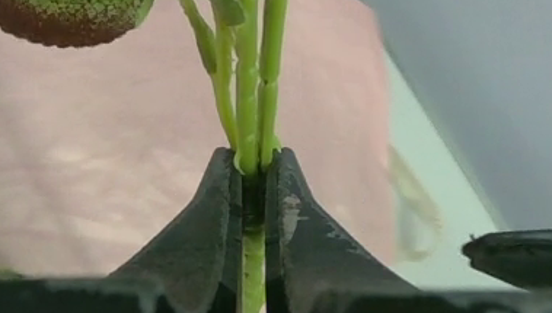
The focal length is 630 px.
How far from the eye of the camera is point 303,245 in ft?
0.293

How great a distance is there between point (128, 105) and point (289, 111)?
0.154 m

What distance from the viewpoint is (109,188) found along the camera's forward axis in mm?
435

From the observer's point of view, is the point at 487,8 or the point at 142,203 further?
the point at 487,8

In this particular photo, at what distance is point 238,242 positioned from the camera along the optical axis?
0.303 ft

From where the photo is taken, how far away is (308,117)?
580 millimetres

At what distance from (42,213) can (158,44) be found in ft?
0.552

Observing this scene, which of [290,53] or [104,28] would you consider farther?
[290,53]

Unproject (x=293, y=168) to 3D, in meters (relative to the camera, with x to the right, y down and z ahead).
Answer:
(0.003, 0.002, 0.127)

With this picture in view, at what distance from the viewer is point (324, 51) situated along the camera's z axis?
58.9 centimetres

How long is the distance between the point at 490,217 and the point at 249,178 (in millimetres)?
639

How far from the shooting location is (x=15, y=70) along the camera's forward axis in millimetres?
421

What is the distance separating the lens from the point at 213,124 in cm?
50.7

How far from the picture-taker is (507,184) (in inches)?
30.79

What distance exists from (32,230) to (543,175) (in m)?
0.583

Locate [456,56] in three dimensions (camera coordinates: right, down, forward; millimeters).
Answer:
(216, -122, 751)

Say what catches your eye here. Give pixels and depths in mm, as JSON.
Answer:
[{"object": "thin green stems", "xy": [249, 80], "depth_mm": 117}]

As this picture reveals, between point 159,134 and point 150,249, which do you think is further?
point 159,134
